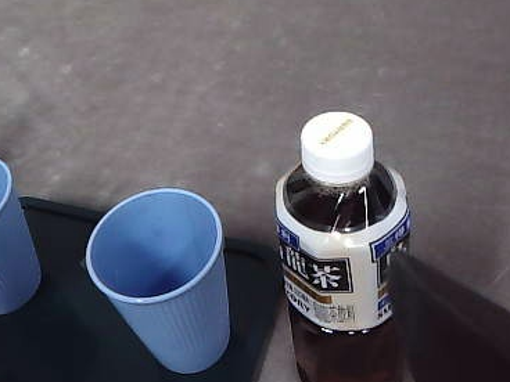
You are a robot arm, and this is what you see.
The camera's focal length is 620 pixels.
When adding a border on one side to centre the tray at x=65, y=357, which side gets the border, left or right?
left
Before grasping, the arm should get the bottle at x=343, y=208 into the image centre. Should the camera yaw left or right?
right
